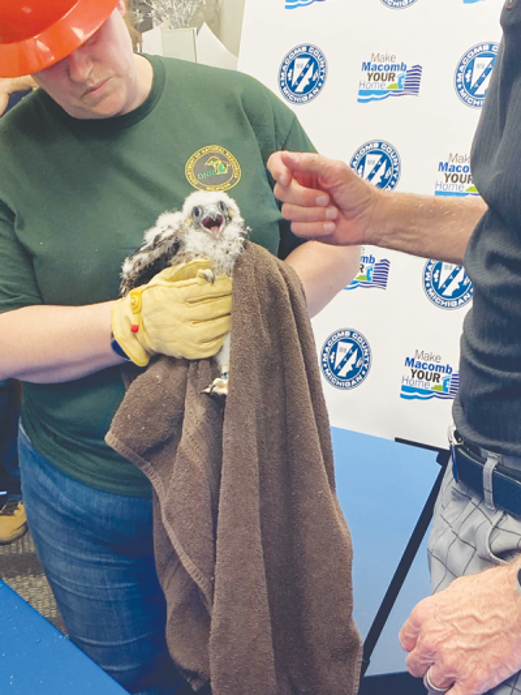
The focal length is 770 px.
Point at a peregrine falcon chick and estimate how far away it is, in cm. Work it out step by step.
Pixel: (190, 243)
Endpoints: (193, 193), (206, 389)
Apparent size = sqrt((206 - 193)**2 + (389 - 193)**2) = 196 px
Physical size ~ 26.7 cm
Distance from the camera = focal length * physical size / apparent size = 770 * 26.7 / 196 = 104.9 cm
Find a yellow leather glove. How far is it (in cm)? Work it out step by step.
Pixel: (175, 314)
Endpoints: (115, 337), (231, 292)
Apparent size = sqrt((231 - 115)**2 + (337 - 292)**2) = 124 px
Physical size ~ 17.1 cm
Distance from the camera = focal length * physical size / apparent size = 770 * 17.1 / 124 = 106.2 cm
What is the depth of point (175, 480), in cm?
101.9
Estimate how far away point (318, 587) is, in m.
1.072
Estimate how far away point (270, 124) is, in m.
1.189
